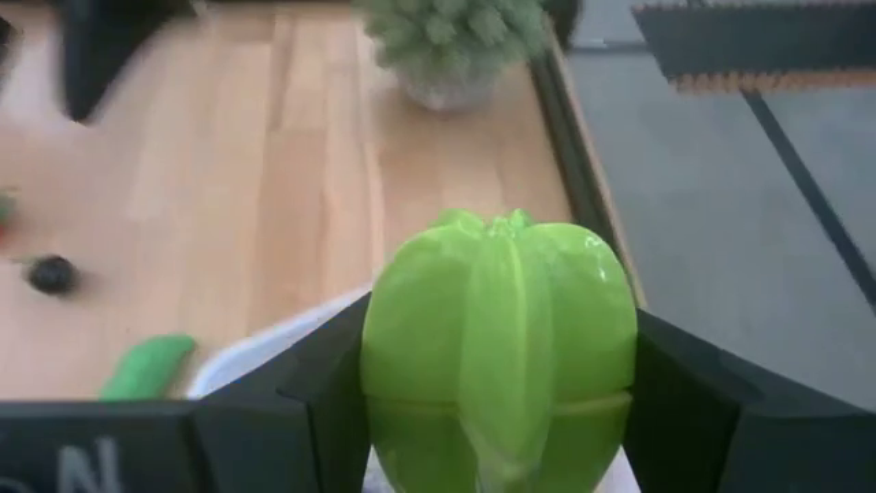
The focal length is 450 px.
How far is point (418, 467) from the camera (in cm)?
8.4
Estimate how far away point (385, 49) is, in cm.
33.0
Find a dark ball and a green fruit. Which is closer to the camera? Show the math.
Dark ball: pixel (52, 275), depth ~ 28.1 cm
Green fruit: pixel (500, 336), depth ~ 7.2 cm
Comparison: 7.2 < 28.1
Closer to the camera: green fruit
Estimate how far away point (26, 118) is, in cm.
35.5
